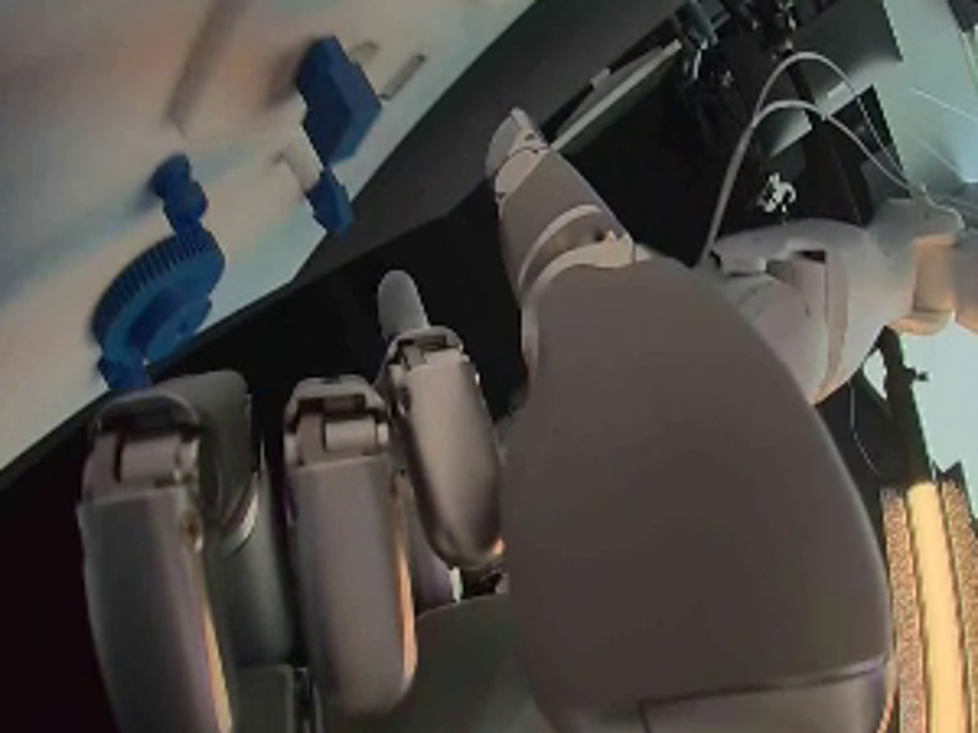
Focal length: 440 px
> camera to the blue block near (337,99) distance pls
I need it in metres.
Somewhere near 0.109 metres.
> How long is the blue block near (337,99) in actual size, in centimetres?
About 2.9 centimetres.
